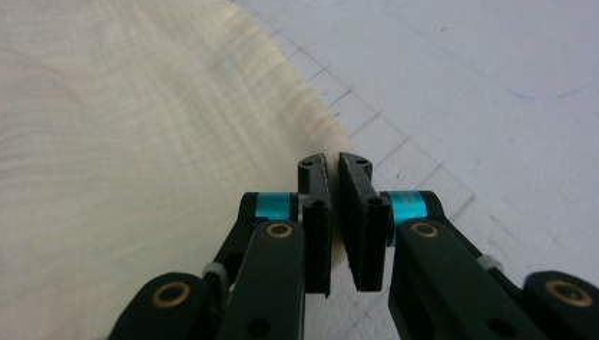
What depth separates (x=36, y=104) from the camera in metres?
0.162

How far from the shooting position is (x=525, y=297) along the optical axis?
55mm

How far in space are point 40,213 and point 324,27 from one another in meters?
0.171

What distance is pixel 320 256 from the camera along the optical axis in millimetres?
77

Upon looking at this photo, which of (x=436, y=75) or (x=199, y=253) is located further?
(x=436, y=75)

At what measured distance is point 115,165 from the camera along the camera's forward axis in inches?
5.46

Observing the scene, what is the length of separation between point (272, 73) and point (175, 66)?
5.5 centimetres

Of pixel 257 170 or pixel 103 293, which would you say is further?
pixel 257 170

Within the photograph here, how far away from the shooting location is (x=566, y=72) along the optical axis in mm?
165

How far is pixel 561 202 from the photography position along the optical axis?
0.136 meters

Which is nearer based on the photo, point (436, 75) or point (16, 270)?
point (16, 270)

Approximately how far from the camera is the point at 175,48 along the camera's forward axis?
0.564 feet

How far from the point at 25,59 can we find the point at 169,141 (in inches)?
4.39

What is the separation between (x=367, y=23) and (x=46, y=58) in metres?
0.185

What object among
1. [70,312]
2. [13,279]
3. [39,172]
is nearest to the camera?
[70,312]

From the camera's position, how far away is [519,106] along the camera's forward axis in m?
0.157

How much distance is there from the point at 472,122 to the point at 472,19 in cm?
7.3

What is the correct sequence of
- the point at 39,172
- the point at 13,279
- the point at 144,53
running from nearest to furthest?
the point at 13,279 → the point at 39,172 → the point at 144,53

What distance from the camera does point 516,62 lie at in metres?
0.168

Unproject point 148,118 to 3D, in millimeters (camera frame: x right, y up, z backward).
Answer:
(-75, 26, -154)

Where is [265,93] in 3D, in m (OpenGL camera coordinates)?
(-0.016, 0.037, -0.152)

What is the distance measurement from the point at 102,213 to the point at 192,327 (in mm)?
99

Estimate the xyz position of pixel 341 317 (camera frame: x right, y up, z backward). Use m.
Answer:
(0.016, -0.056, -0.119)
